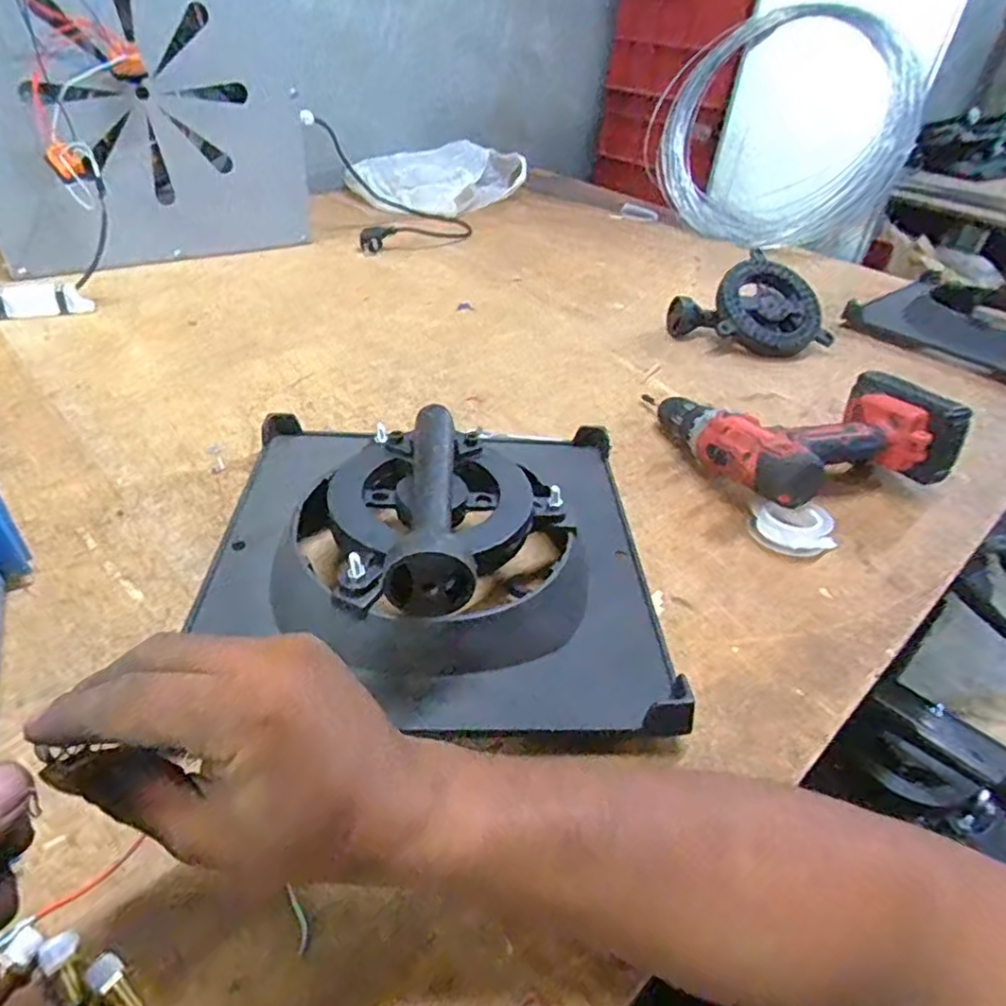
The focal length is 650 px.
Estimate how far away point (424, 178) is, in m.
1.263
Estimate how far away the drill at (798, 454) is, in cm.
59.8
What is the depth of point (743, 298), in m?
0.799
